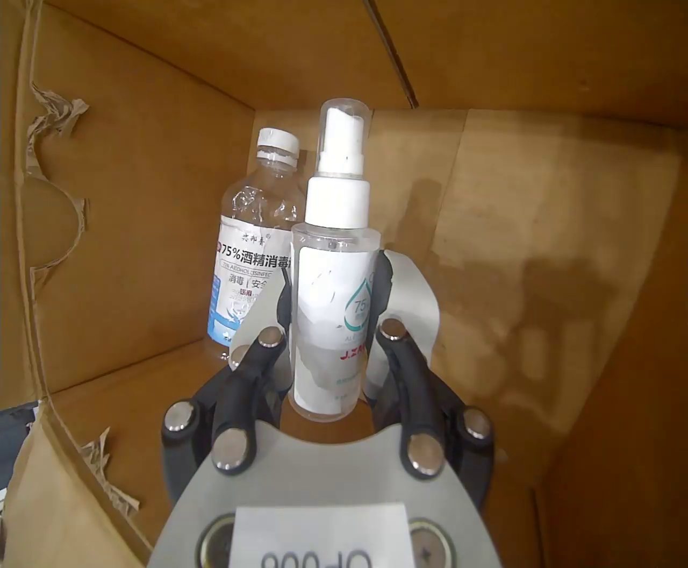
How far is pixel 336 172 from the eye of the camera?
0.09 meters

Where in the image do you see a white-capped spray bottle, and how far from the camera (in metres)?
(332, 281), 0.096 metres

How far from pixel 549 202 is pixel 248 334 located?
168 millimetres

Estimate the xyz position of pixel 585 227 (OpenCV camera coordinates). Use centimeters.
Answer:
(13.7, -2.6, 12.7)

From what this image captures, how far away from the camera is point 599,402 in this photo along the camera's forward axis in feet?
0.41

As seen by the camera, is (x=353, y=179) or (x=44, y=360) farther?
(x=44, y=360)

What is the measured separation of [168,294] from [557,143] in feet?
0.93

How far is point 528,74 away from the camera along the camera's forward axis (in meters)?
0.10

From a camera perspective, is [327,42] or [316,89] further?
[316,89]

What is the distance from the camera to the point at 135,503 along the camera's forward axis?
0.377ft

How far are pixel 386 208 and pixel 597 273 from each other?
0.417 feet

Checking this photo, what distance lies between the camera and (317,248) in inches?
3.78

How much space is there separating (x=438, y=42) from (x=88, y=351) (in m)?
0.27

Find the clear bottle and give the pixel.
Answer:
(251, 257)

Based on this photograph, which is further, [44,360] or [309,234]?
[44,360]

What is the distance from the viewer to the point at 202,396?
0.08 metres

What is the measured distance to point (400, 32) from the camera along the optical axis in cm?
9.9

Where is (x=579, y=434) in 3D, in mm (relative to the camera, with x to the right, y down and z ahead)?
(141, 89, 130)

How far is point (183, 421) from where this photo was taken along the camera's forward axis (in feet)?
0.22
